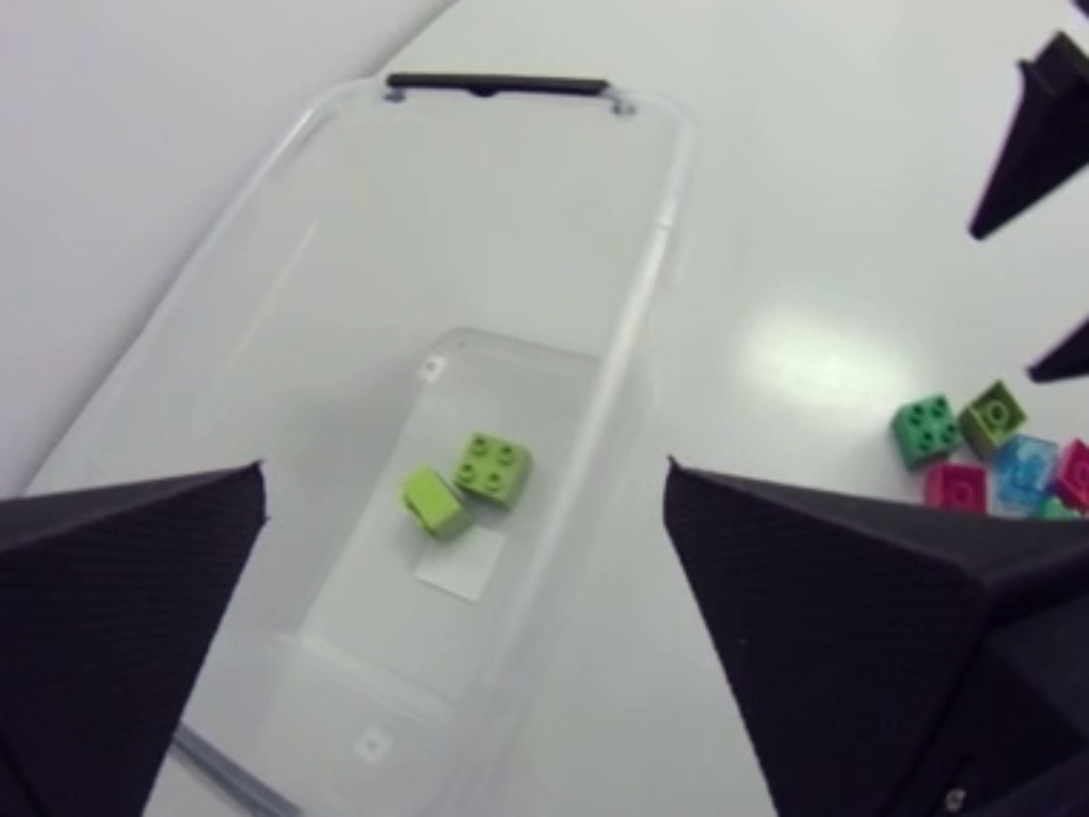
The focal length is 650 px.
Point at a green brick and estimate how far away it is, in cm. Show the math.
Location: (427, 495)
Edge pixels: (409, 476), (456, 533)
Span in pixels = √((456 - 409)² + (533 - 476)²) = 74 px
True span ≈ 3.9 cm
Depth = focal length × true span / span in pixels = 650 × 3.9 / 74 = 34.3 cm
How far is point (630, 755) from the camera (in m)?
0.250
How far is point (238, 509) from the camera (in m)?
0.091
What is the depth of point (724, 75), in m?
0.491
